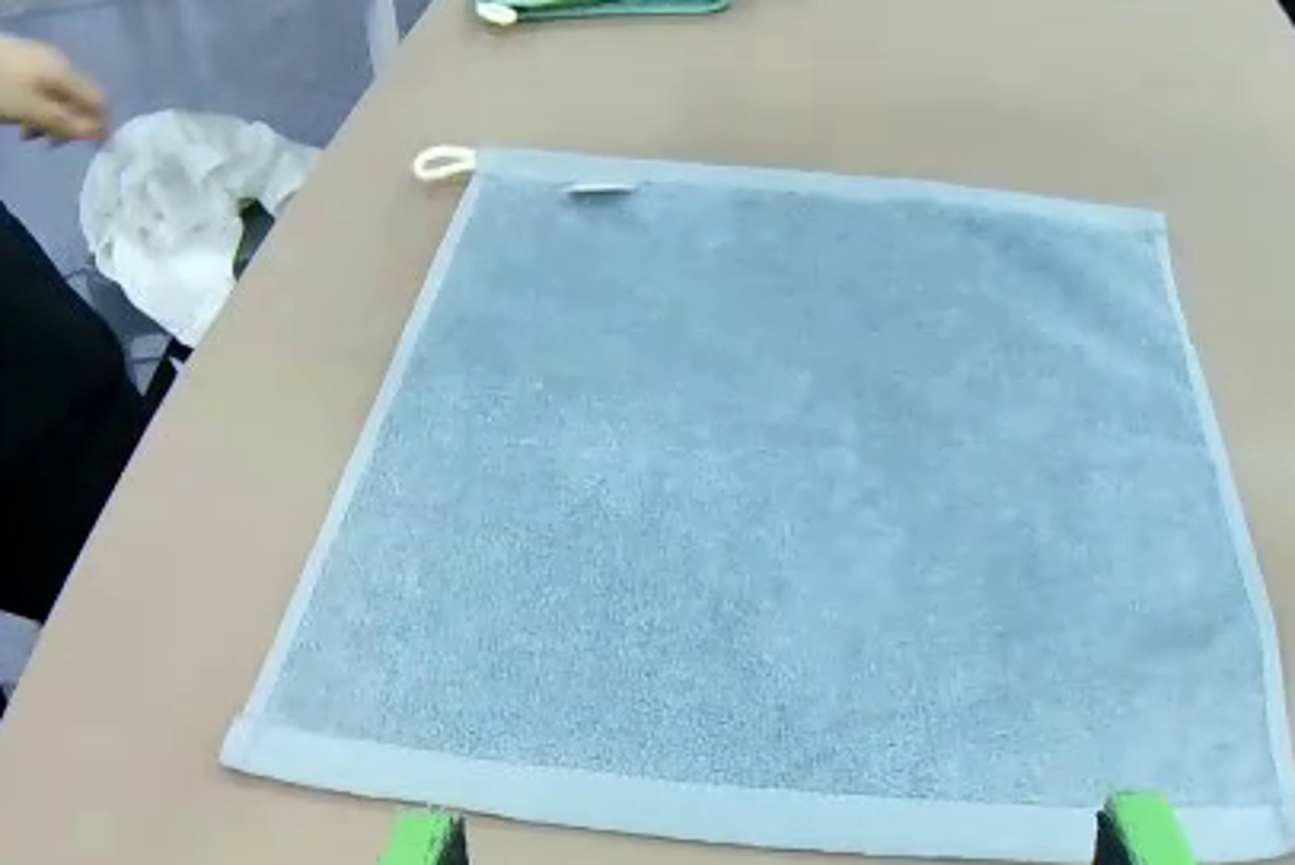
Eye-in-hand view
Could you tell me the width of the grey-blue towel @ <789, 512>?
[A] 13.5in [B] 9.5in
A
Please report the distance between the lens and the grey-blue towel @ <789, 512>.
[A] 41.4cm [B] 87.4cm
A
